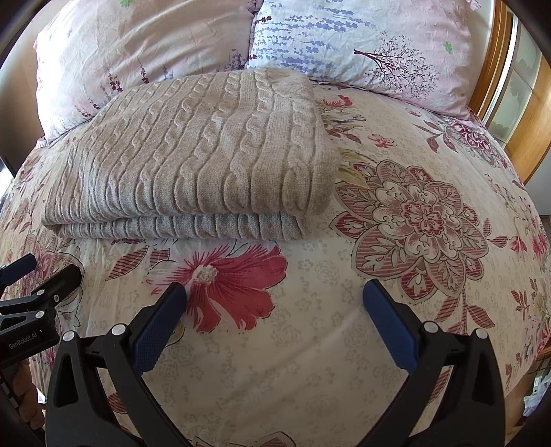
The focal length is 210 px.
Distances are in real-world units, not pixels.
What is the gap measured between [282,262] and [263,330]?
3.8cm

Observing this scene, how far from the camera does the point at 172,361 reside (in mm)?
80

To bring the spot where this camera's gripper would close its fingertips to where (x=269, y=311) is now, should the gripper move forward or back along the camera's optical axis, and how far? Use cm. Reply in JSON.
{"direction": "back", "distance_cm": 3.2}

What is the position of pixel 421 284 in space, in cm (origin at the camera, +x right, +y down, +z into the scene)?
(8.9, 3.7, 10.3)

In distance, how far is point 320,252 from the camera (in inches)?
4.54

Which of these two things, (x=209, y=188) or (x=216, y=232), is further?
(x=216, y=232)

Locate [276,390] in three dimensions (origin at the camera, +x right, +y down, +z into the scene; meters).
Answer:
(0.000, 0.075, 0.074)

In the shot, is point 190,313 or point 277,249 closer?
point 190,313

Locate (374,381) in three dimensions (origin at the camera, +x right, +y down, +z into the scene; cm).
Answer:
(4.8, 7.6, 7.3)

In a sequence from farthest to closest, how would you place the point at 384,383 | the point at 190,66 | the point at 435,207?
1. the point at 190,66
2. the point at 435,207
3. the point at 384,383

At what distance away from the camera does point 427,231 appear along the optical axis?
12.3cm

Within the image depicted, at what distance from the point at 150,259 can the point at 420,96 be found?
382 mm

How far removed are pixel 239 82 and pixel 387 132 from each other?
160mm

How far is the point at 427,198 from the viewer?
0.141 meters

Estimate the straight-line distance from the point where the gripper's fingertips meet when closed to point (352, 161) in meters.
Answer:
0.111

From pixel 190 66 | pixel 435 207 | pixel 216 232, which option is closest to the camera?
pixel 216 232

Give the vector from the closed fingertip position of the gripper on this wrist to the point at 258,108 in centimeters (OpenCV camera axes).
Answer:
(-1.3, -11.8, 0.5)

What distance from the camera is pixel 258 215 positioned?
108 mm

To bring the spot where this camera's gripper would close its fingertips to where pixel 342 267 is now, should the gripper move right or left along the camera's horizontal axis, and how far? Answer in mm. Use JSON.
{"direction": "right", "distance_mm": 36}

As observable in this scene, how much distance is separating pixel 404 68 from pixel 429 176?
0.182 m

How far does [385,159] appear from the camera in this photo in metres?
0.164

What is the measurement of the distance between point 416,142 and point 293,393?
25.4 centimetres

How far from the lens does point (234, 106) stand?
0.135 m

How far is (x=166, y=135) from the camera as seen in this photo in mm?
116

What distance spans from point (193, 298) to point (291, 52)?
0.979 ft

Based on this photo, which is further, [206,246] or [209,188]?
[206,246]

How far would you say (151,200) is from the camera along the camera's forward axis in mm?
93
